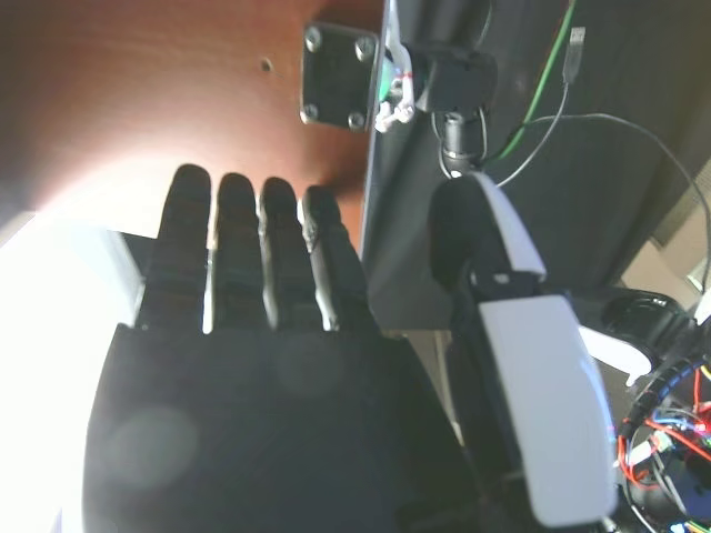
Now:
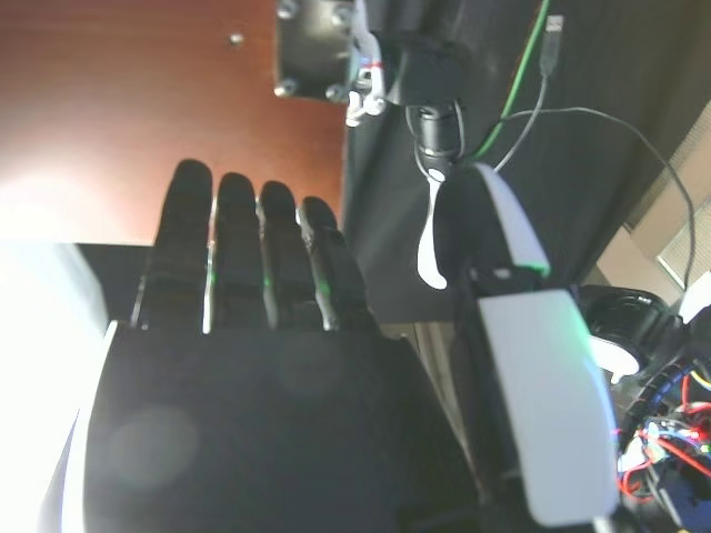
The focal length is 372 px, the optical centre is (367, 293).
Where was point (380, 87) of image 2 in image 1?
[410, 96]
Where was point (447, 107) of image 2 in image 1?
[471, 113]
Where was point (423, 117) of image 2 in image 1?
[448, 121]
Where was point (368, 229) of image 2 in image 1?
[391, 236]
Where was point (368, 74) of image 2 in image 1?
[399, 84]
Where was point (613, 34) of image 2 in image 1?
[637, 51]
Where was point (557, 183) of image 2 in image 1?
[580, 196]
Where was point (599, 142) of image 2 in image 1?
[623, 156]
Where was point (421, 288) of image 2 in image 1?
[442, 296]
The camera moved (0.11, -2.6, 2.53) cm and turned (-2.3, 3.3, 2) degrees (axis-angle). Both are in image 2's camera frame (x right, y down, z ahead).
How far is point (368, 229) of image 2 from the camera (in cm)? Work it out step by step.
Same point in image 1: (391, 236)
Lens distortion: small
Corrected for the turn = (391, 236) rotated by (2.3, -3.3, -2) degrees = (367, 220)
Shift in y = 220 - 229 = -9 px, too small to triangulate
Depth ≈ 87.1 cm
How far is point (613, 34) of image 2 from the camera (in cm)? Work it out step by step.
Same point in image 1: (637, 51)
Lens distortion: too large to triangulate
Depth ≈ 74.8 cm
